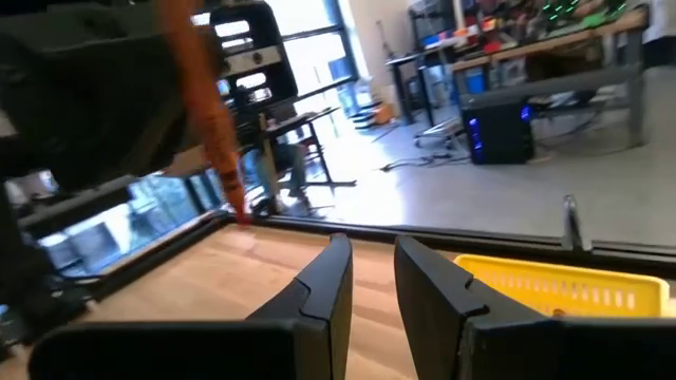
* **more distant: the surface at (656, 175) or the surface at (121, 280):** The surface at (656, 175)
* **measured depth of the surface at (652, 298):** 0.24 meters
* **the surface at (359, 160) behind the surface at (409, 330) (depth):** 4.13 meters
